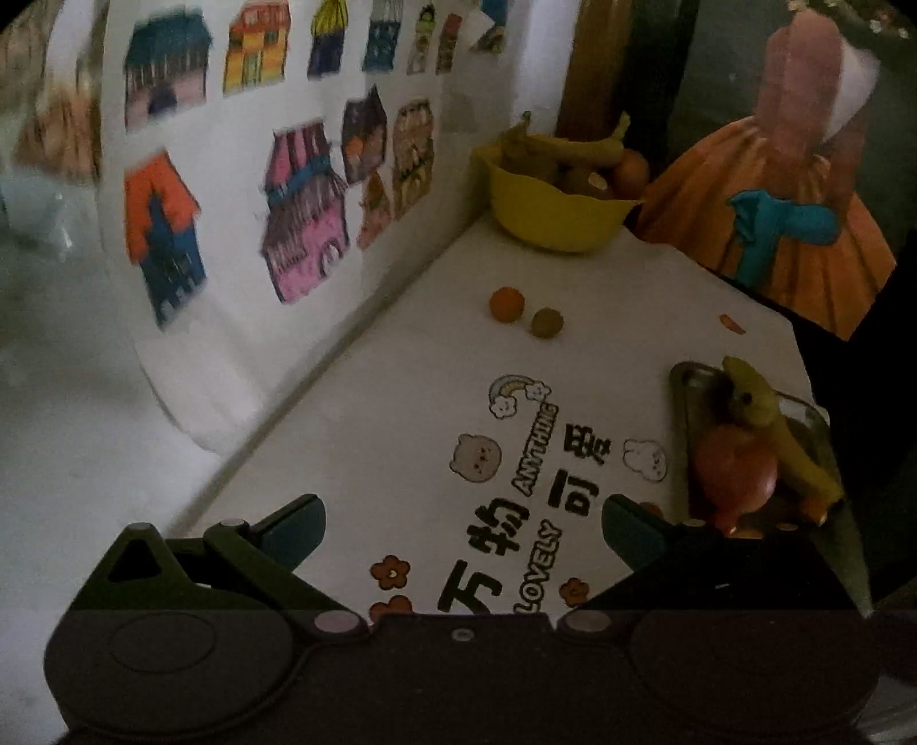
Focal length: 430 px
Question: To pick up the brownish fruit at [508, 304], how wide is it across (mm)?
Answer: My estimate is 33 mm.

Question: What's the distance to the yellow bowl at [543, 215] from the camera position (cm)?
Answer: Roughly 44.3 cm.

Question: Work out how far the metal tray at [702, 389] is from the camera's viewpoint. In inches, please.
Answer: About 14.4 in from the camera.

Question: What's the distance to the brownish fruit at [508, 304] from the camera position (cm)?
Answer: Close to 38.5 cm.

